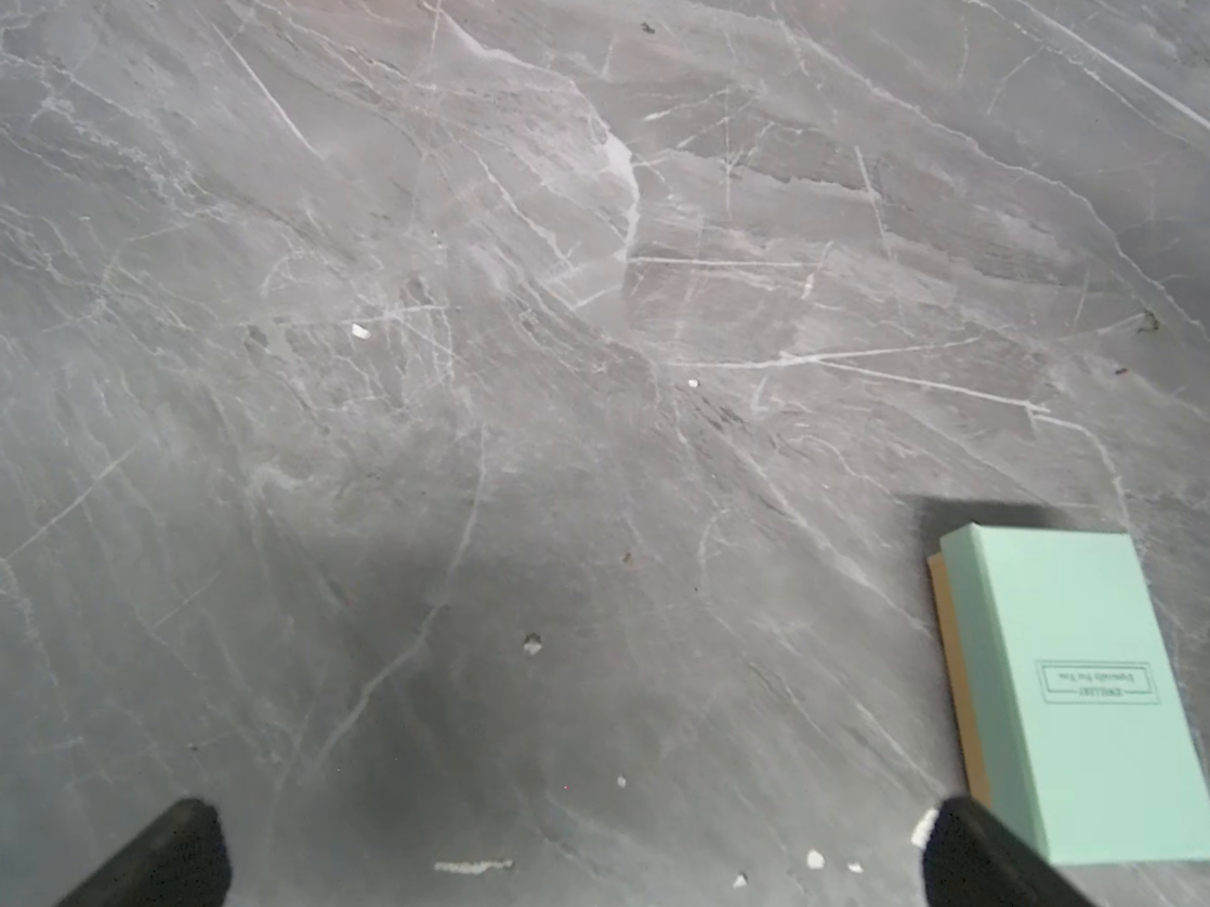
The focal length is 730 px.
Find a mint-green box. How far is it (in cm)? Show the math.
Location: (1095, 777)
Opposite edges: (976, 715), (1173, 677)
Apparent size = sqrt((1173 - 976)**2 + (715 - 677)**2) = 201 px
True size ~ 5.4 cm
Distance = focal length * true size / apparent size = 730 * 5.4 / 201 = 19.6 cm
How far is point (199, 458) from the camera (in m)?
0.204
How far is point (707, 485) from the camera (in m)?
0.225
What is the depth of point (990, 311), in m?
0.270
